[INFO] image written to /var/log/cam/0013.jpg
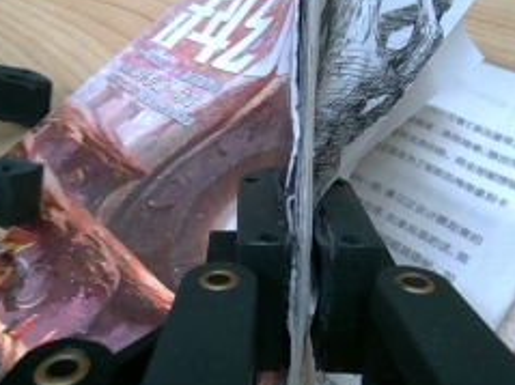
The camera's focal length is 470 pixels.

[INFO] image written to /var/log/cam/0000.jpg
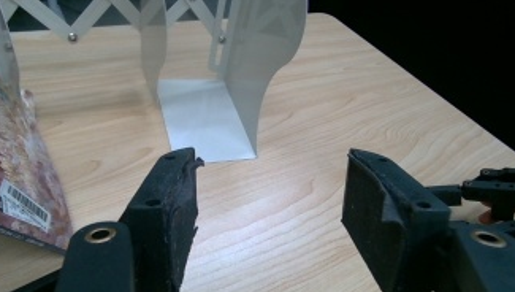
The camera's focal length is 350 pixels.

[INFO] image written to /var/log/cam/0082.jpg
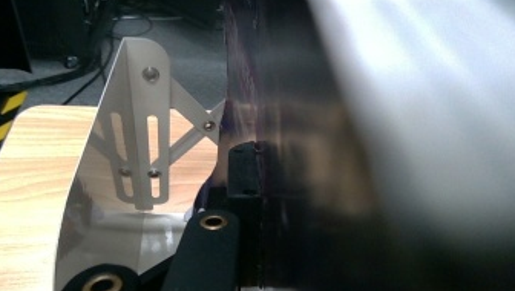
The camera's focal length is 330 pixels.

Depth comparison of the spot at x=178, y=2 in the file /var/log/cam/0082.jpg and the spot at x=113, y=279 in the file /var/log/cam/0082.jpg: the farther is the spot at x=178, y=2 in the file /var/log/cam/0082.jpg.
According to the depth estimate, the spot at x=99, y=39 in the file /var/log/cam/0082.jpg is 142.6 centimeters from the camera.
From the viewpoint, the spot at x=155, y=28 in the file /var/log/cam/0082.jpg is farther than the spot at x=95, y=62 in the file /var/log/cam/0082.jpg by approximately 28.1 centimeters.
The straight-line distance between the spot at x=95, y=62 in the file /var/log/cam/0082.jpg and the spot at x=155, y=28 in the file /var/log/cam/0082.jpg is 40.8 centimeters.
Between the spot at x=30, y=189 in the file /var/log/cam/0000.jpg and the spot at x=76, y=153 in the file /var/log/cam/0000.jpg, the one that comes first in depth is the spot at x=30, y=189 in the file /var/log/cam/0000.jpg.
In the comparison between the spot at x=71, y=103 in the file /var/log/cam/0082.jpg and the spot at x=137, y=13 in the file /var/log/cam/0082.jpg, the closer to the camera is the spot at x=71, y=103 in the file /var/log/cam/0082.jpg.
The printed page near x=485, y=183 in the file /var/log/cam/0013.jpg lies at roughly 14.3 centimeters from the camera.
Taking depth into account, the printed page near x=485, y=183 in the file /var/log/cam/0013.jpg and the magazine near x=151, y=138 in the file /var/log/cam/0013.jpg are 11.6 centimeters apart.
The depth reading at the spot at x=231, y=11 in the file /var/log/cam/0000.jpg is 37.7 centimeters.
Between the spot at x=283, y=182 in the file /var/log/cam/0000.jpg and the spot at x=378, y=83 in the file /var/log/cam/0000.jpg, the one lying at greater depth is the spot at x=378, y=83 in the file /var/log/cam/0000.jpg.
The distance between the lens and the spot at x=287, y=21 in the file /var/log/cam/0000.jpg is 28.4 centimeters.
